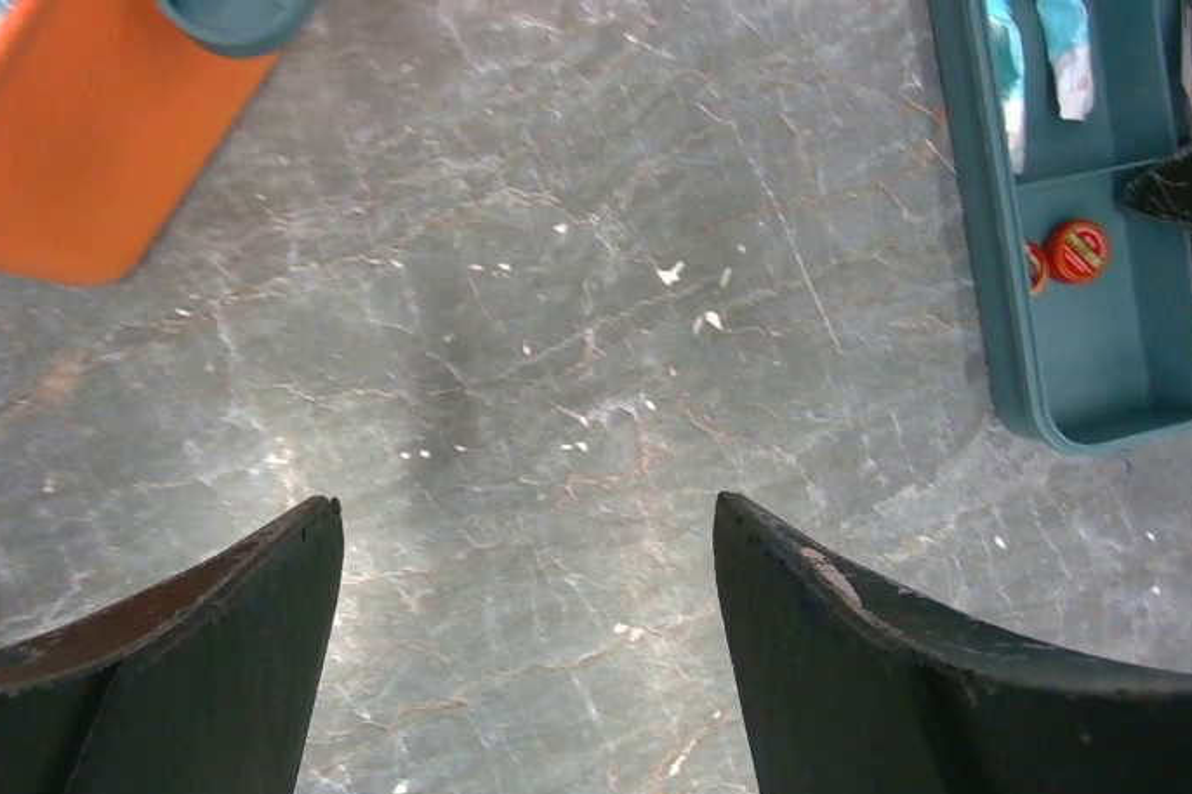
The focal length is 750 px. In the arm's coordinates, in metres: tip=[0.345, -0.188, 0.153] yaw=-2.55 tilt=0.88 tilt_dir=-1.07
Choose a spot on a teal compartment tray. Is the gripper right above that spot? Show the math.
Teal compartment tray: pixel (1099, 372)
Going straight down, the gripper lands at: (485, 463)
Error right in the image ≈ 0.262 m
Error up in the image ≈ 0.036 m
Image right, in the arm's axes = (cos(yaw), sin(yaw)) = (cos(-2.55), sin(-2.55)) = (-0.830, -0.558)
Image up, in the arm's axes = (-sin(yaw), cos(yaw)) = (0.558, -0.830)
Move = error right * image right + error up * image up = 0.262 * (-0.830, -0.558) + 0.036 * (0.558, -0.830) = (-0.197, -0.176) m
Goal = tip + move = (0.345, -0.188) + (-0.197, -0.176) = (0.148, -0.364) m
Distance to move = sqrt((-0.197)^2 + (-0.176)^2) = 0.264 m
Lined up (within 0.02 m)? 0.264 >= 0.02, so no
